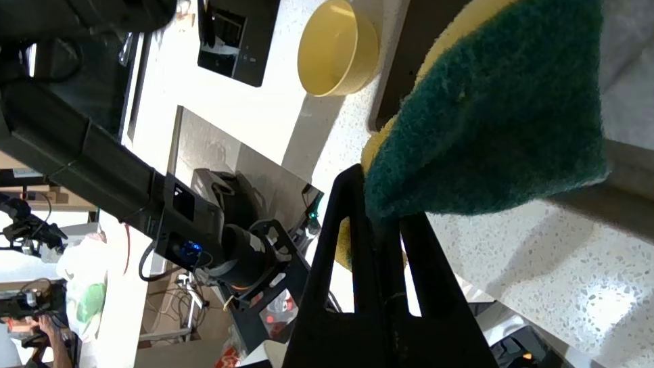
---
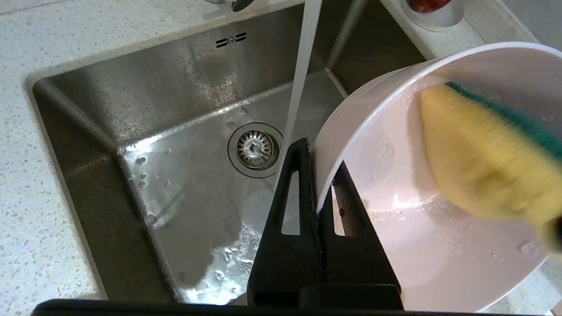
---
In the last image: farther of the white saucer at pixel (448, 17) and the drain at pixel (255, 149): the drain
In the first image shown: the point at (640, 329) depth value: 0.301m
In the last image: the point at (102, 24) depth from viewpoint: 0.346m
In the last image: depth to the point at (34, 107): 0.300m
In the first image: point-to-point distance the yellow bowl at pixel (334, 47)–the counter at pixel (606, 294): 0.460m
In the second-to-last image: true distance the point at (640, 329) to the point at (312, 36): 0.511m
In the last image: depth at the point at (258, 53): 0.483m
